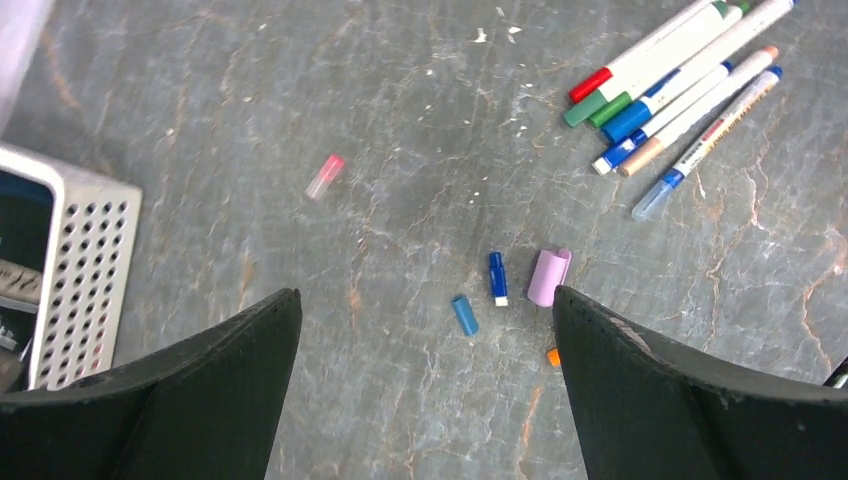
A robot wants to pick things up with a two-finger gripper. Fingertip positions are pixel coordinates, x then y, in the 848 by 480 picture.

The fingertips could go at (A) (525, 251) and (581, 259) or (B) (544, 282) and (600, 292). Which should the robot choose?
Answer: A

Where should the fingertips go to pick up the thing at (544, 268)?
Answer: [[520, 265], [575, 283]]

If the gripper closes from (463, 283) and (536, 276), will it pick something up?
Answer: No

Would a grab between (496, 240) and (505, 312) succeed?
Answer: Yes

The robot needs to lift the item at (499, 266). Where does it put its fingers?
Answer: [[477, 278], [520, 274]]

